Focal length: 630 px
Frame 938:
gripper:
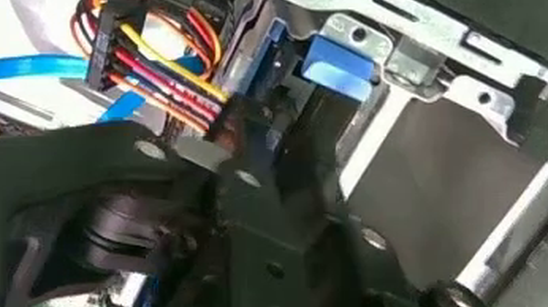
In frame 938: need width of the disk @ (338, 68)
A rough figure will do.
Approx. 10 mm

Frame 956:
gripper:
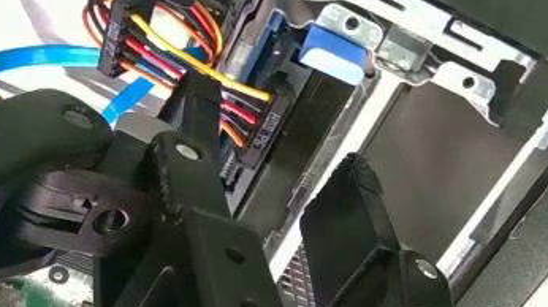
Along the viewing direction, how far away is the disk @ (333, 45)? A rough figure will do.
Approx. 162 mm

